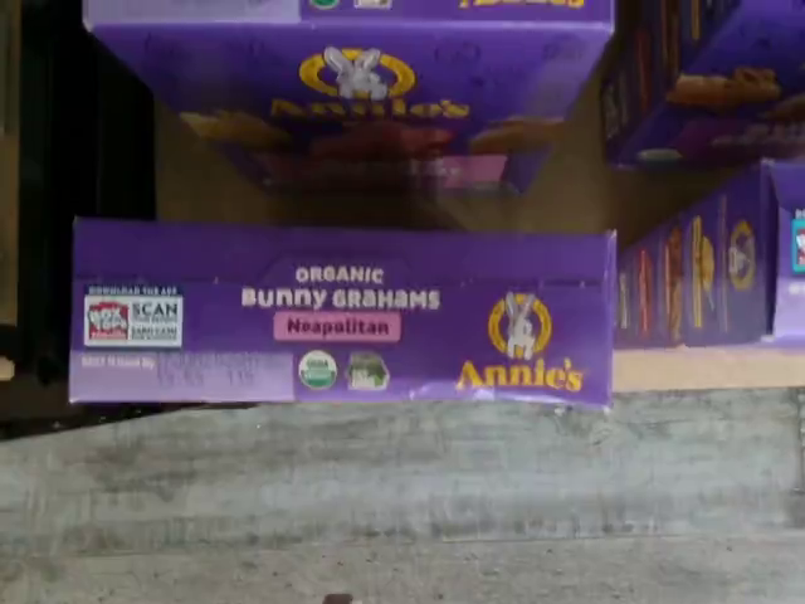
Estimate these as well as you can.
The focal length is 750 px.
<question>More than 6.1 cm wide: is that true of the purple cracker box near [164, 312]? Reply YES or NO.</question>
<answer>NO.</answer>
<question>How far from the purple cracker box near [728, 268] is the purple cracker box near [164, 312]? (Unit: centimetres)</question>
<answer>Roughly 15.0 cm.</answer>
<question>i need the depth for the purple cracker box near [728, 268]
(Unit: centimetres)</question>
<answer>Roughly 20.6 cm.</answer>
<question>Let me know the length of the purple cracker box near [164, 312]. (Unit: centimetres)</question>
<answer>Roughly 13.6 cm.</answer>
